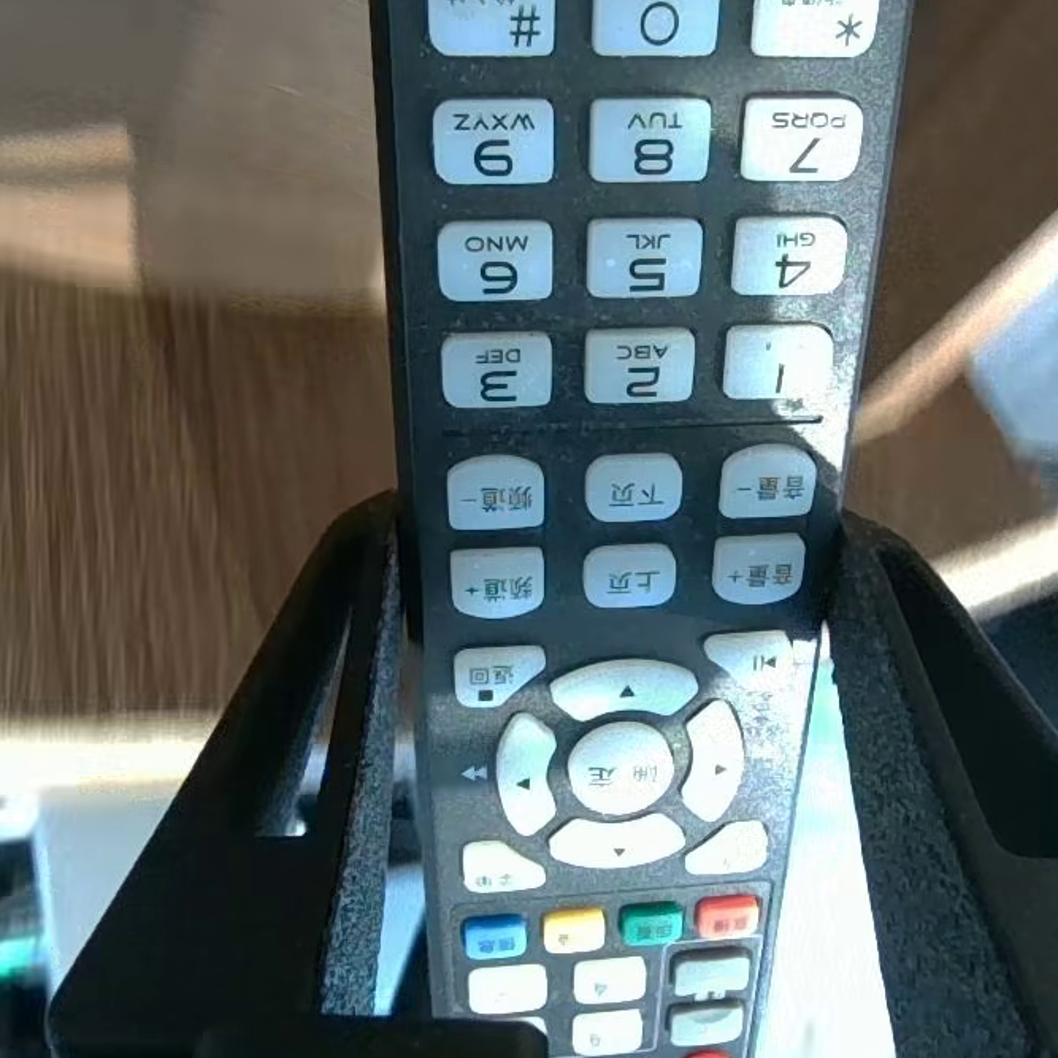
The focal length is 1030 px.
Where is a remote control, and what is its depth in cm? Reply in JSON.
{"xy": [630, 395], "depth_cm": 11.7}
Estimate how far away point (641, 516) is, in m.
0.122
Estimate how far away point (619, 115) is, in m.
0.105
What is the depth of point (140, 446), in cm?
19.5
